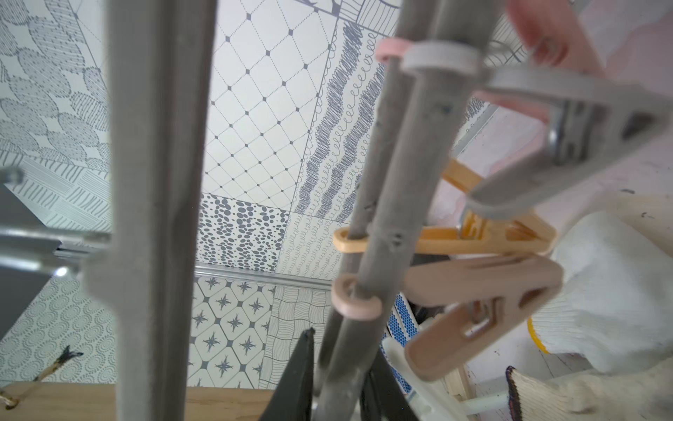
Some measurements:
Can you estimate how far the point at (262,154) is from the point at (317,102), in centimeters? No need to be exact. 16 cm
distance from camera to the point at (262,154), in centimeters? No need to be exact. 47 cm
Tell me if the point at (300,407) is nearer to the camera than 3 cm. no
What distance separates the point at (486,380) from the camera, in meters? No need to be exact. 0.29 m
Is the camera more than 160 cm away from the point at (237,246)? no
